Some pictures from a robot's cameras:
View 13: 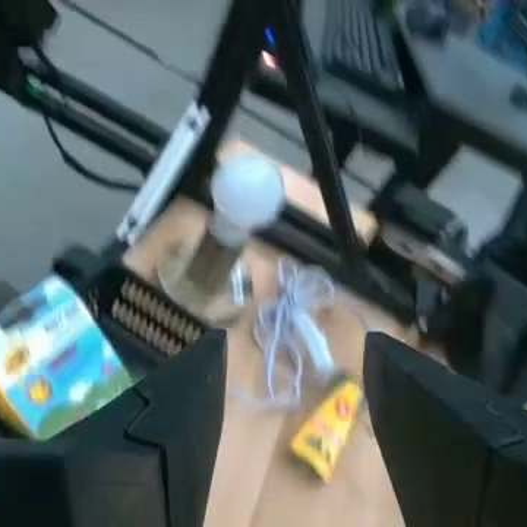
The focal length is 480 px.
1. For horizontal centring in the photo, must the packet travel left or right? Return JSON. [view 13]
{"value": "right"}
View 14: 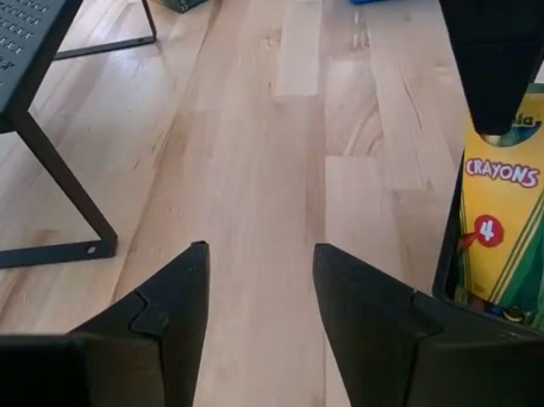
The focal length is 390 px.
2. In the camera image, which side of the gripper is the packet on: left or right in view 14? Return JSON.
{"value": "right"}
